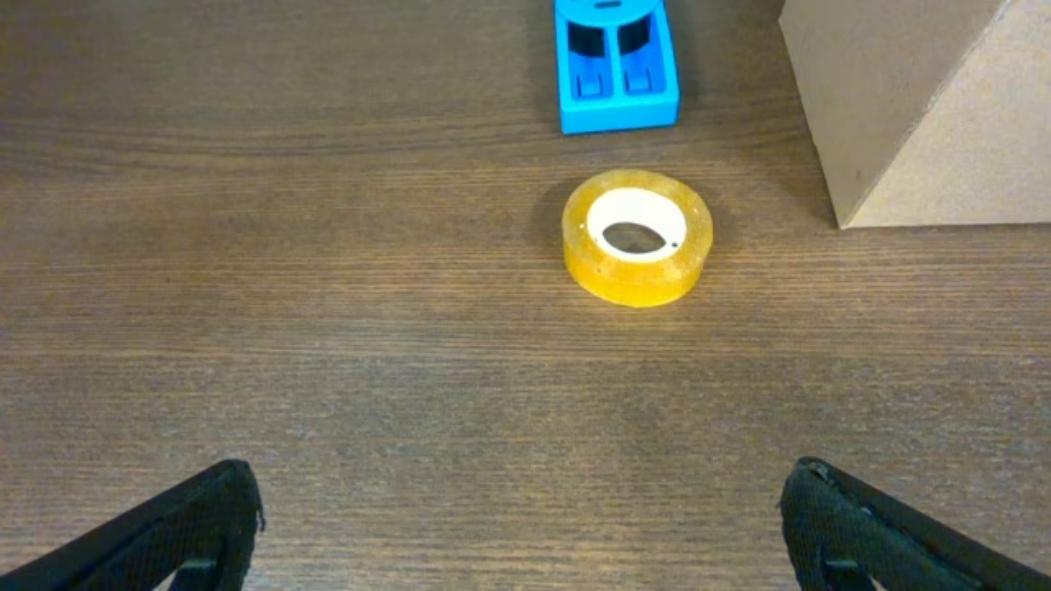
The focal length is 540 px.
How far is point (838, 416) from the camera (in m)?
0.18
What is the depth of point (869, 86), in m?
0.19
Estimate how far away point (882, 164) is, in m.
0.18
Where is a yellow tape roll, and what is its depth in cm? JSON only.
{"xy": [641, 279], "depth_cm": 19.5}
